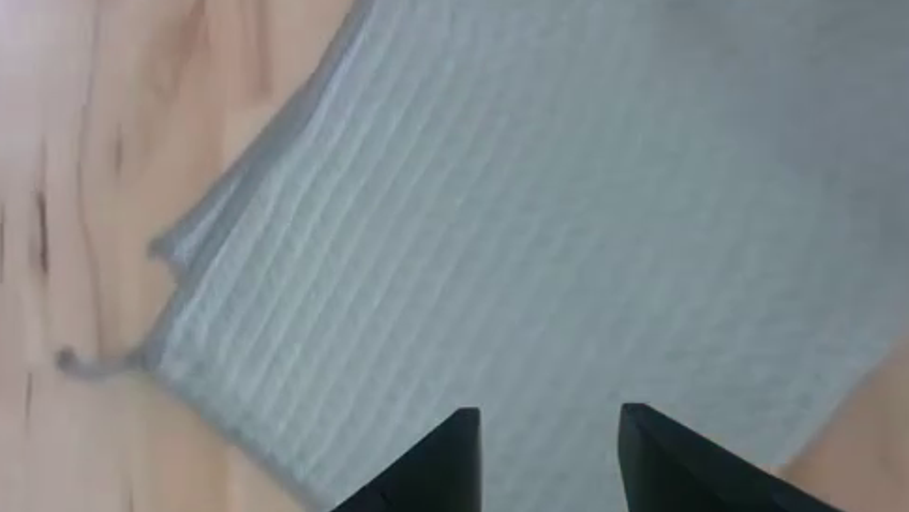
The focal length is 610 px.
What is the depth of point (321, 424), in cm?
19.1
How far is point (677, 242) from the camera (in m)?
0.167
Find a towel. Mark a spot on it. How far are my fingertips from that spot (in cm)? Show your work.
Where the fingertips would meet: at (547, 433), depth ~ 11.0 cm
Towel: at (636, 190), depth ~ 17.1 cm
Forward = object depth - fingertip depth = 17.1 - 11.0 = 6.1 cm
Right of the fingertips ~ 3.1 cm
Down from the fingertips ~ -5.7 cm
Total distance = sqrt(forward**2 + right**2 + down**2) = sqrt(6.1**2 + 3.1**2 + (-5.7)**2) = 8.9 cm
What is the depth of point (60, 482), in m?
0.215
